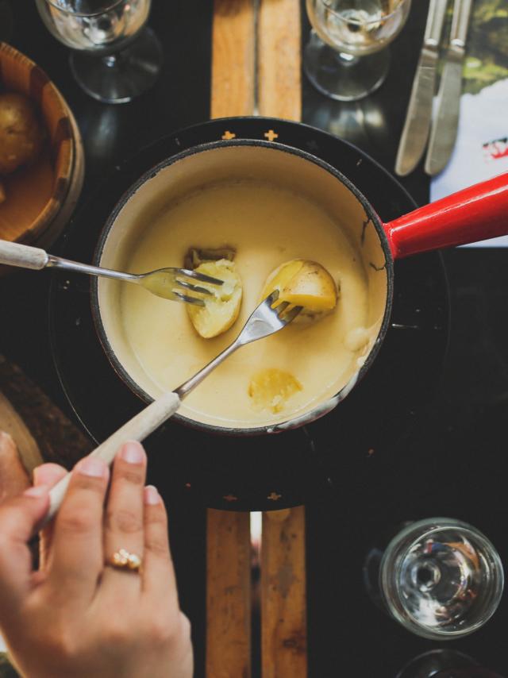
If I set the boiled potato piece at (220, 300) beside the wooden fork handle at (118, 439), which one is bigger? the wooden fork handle
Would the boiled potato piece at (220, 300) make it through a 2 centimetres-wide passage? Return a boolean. false
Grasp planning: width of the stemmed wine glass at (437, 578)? ~8.1 centimetres
